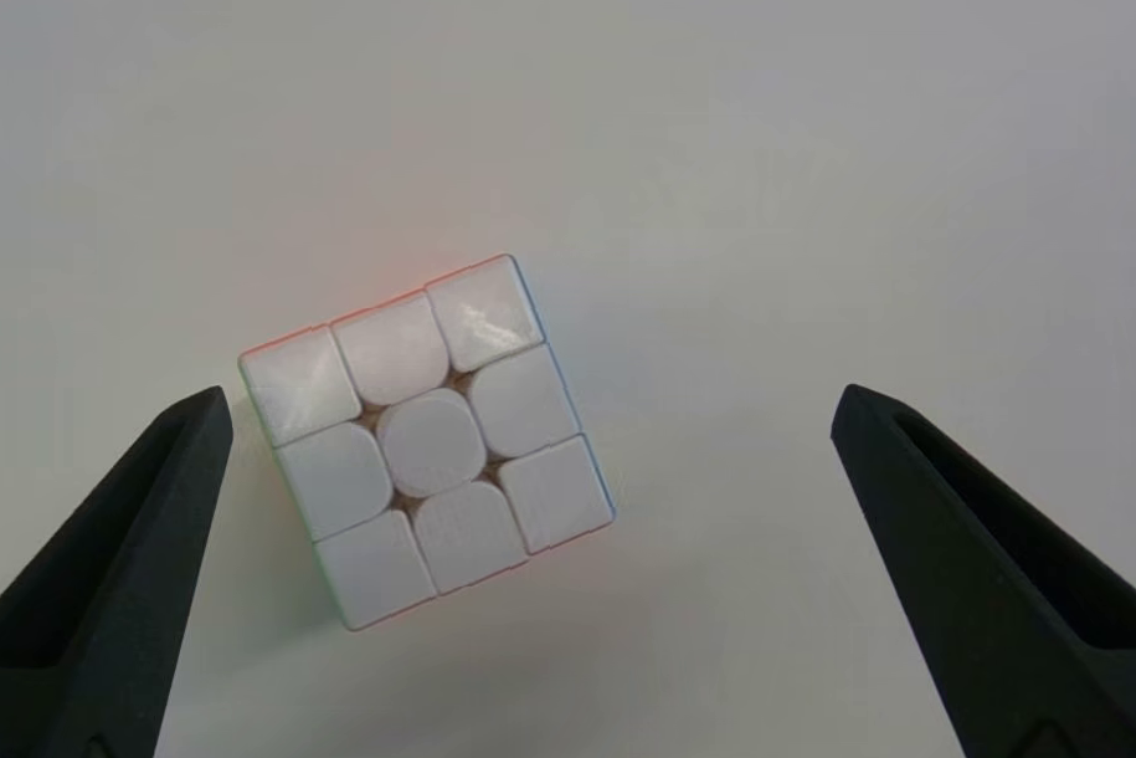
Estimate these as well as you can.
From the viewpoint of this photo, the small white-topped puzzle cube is 15 centimeters away.
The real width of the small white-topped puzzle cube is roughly 6 centimeters.
